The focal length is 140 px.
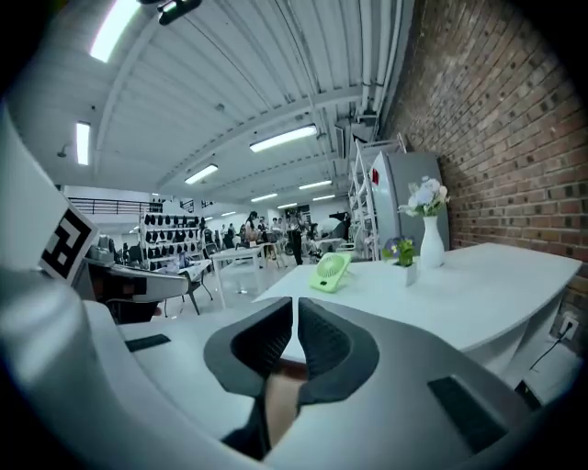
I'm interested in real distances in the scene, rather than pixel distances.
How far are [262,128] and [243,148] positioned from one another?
0.739 metres

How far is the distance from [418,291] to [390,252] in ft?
0.481

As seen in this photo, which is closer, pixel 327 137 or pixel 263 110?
pixel 263 110

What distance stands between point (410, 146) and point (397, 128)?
1.305 feet

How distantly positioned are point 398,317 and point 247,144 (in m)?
3.374

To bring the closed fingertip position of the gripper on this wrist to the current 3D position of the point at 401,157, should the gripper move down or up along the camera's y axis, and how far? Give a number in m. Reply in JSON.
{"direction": "up", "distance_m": 0.679}

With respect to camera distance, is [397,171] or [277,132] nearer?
[397,171]

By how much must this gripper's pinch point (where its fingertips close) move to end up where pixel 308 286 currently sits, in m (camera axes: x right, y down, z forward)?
(0.054, 0.154, 0.385)

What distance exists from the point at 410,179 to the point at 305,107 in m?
1.734

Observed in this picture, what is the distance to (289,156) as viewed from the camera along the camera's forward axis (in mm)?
3391

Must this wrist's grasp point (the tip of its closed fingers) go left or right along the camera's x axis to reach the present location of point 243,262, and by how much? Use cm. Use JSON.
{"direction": "left", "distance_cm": 76.7}

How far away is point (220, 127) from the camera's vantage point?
6.321 feet

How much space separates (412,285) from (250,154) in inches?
143.51

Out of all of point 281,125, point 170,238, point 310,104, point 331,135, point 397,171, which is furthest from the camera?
point 170,238

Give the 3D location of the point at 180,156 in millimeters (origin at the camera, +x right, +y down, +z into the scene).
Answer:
(-2580, -1674, 2370)

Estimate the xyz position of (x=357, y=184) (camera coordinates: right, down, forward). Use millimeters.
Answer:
(1126, -849, 2321)

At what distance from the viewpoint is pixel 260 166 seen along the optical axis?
146.71 inches

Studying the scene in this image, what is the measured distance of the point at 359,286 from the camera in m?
0.419

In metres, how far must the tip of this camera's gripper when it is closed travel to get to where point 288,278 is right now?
0.535

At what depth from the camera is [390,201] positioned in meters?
1.039

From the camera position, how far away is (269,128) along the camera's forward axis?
7.355 feet

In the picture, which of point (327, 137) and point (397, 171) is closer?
point (397, 171)

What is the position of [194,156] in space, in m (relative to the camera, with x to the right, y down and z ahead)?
(-2.208, -1.628, 2.428)

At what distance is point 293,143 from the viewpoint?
2832mm

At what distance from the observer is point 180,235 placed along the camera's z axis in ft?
11.397

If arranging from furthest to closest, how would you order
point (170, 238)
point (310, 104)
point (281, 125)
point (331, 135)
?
point (170, 238)
point (331, 135)
point (281, 125)
point (310, 104)

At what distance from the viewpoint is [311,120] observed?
2.121 metres
